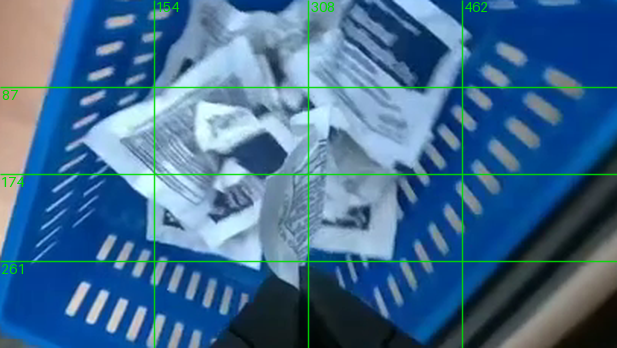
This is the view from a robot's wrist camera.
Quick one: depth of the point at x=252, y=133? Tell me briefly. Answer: 132 millimetres or so.
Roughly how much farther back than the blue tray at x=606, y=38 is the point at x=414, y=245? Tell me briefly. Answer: by 40 millimetres
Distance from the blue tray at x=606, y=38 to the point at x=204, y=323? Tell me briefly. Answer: approx 137 millimetres
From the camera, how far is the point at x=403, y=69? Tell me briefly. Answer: Its depth is about 151 millimetres.
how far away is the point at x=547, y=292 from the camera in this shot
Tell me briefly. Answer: The point at x=547, y=292 sits about 175 millimetres away.
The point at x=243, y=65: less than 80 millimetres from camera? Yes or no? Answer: No.
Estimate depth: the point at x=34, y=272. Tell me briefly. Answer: 139 millimetres, roughly.
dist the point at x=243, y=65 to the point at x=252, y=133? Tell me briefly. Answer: Looks like 18 millimetres.
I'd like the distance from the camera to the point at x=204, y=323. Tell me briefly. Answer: That's 167 millimetres.
